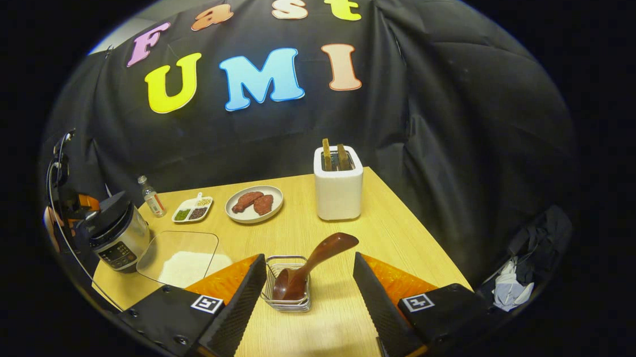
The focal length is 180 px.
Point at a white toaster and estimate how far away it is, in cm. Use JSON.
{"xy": [339, 187], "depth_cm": 44.1}
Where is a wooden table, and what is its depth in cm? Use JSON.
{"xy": [399, 240], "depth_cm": 39.4}
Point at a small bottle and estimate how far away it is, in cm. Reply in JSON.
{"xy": [152, 194], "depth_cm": 52.1}
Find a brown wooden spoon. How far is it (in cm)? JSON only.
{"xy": [314, 260], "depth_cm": 22.2}
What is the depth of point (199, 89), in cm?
62.5
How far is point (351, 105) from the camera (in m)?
0.82
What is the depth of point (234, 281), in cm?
9.3
